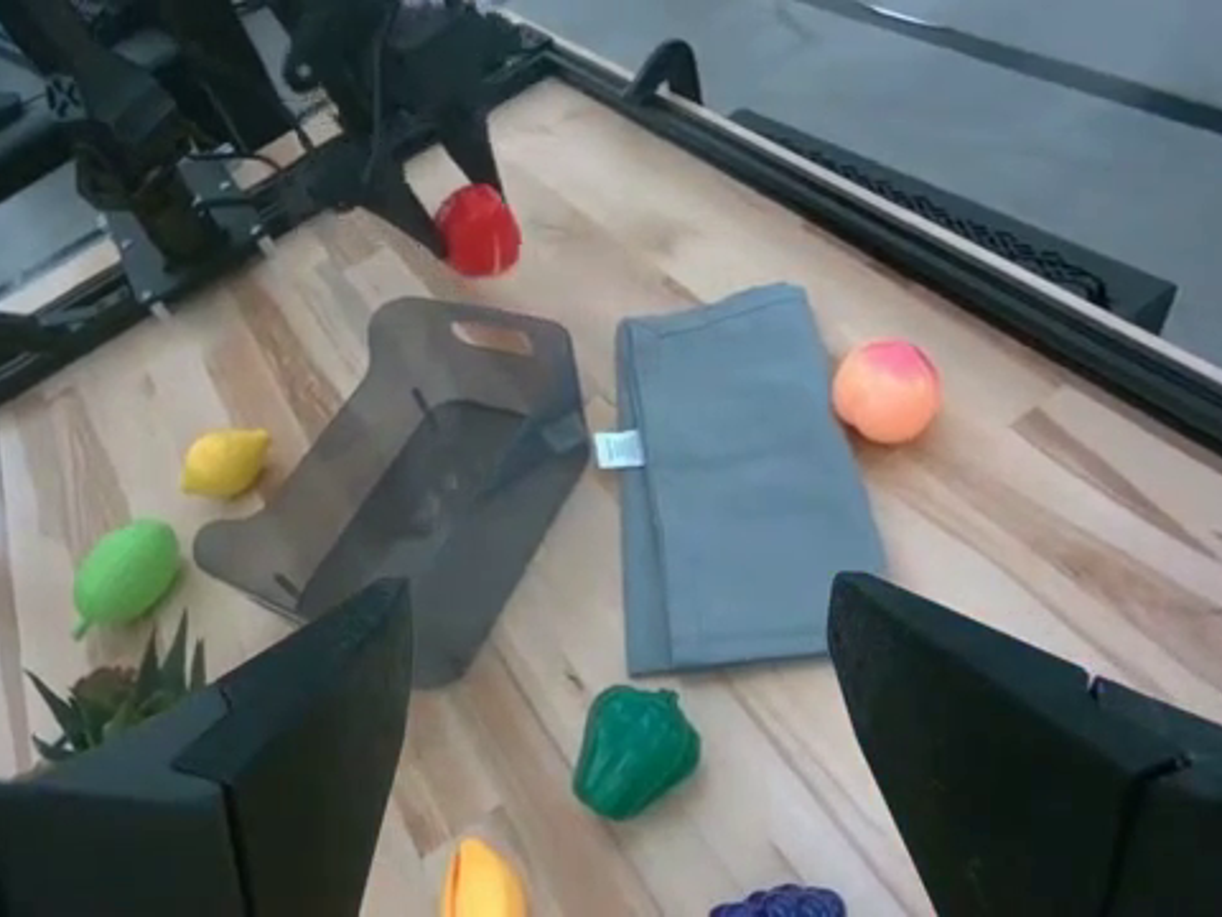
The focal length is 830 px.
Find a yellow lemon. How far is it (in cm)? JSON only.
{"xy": [227, 449], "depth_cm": 52.6}
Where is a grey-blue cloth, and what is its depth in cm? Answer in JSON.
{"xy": [749, 523], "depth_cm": 41.1}
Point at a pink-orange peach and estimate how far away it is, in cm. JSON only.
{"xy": [884, 385], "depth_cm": 40.5}
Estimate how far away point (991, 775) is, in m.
0.07
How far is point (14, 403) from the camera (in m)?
0.69
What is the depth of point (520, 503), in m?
0.42
